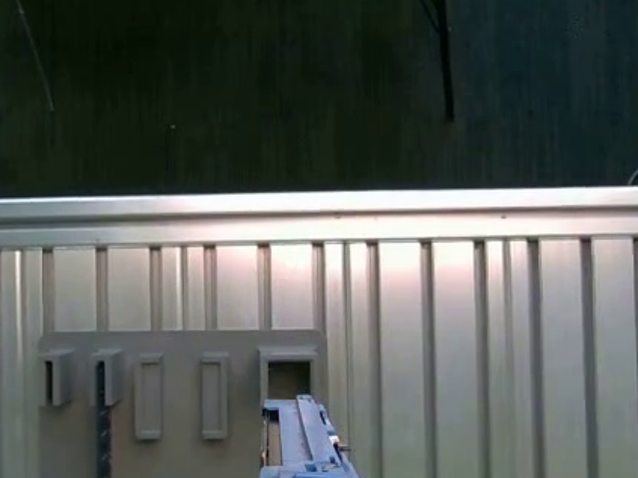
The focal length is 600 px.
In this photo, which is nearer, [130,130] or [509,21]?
[130,130]

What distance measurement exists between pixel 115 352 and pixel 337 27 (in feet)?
3.477

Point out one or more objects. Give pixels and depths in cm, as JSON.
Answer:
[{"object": "grey fixture", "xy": [183, 445], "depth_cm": 40.7}]

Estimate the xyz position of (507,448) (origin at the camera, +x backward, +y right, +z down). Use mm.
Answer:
(-437, 138, 154)

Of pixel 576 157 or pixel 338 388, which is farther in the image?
pixel 576 157

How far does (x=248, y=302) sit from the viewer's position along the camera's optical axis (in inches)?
16.98

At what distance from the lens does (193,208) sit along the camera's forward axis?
434mm

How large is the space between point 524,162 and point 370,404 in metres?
1.008

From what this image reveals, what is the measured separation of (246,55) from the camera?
1287mm

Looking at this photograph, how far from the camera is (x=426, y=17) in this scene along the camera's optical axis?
4.353ft

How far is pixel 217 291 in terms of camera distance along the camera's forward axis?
1.412ft

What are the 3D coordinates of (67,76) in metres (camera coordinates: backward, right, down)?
(-1.255, -0.536, -0.347)

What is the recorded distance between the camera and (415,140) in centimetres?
129.8

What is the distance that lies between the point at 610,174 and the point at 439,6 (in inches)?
20.29

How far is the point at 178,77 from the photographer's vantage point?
1.272 meters

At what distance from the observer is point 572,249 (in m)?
0.455

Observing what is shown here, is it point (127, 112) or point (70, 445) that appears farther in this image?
point (127, 112)

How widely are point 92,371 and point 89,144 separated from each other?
0.965 meters
